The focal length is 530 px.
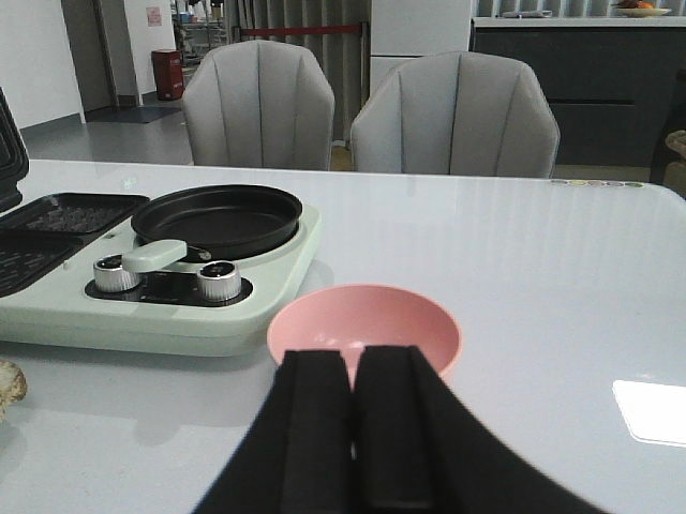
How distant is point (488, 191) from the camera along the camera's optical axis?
0.815 m

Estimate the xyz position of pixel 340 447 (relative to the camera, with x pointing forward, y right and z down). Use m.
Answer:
(0.086, 0.000, 0.033)

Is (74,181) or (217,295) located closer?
(217,295)

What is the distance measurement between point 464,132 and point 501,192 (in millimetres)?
542

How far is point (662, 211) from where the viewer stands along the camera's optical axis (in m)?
0.726

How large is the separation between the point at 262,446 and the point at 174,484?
0.914ft

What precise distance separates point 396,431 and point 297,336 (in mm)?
300

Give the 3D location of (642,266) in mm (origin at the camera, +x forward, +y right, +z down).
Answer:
(578, 328, 23)

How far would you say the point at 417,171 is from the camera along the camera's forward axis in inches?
53.05

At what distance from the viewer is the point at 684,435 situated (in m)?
0.349

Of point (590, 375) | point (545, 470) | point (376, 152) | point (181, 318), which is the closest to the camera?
point (545, 470)

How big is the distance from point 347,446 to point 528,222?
0.662 m

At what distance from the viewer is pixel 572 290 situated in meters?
0.529

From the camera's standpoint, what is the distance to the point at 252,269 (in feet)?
1.475

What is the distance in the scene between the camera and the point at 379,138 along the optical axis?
129.4 centimetres

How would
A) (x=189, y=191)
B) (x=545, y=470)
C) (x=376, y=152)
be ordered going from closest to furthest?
1. (x=545, y=470)
2. (x=189, y=191)
3. (x=376, y=152)

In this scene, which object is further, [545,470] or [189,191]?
[189,191]

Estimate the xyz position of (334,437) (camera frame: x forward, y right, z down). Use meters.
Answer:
(0.088, -0.001, 0.032)

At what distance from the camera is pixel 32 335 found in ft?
1.347

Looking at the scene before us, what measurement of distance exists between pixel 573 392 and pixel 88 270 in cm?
40.0

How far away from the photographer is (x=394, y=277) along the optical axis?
1.826 ft

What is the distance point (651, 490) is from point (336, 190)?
1.953 feet

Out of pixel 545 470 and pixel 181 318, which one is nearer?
pixel 545 470
